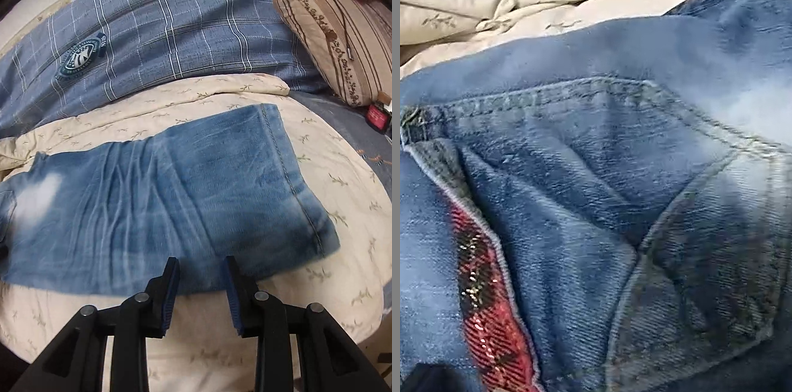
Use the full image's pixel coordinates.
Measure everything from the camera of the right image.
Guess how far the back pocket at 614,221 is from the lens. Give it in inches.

4.8

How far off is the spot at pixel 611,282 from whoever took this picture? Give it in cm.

10.6

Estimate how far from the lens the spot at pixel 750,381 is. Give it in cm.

9.2

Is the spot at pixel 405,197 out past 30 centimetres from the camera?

No.

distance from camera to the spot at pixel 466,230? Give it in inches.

4.4

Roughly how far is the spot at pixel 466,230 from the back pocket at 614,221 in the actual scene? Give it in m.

0.044

